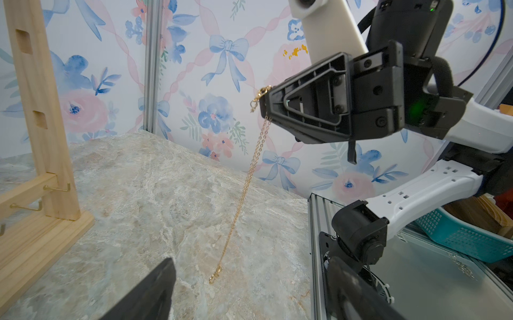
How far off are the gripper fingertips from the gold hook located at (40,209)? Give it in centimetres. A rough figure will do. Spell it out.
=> thirty-nine centimetres
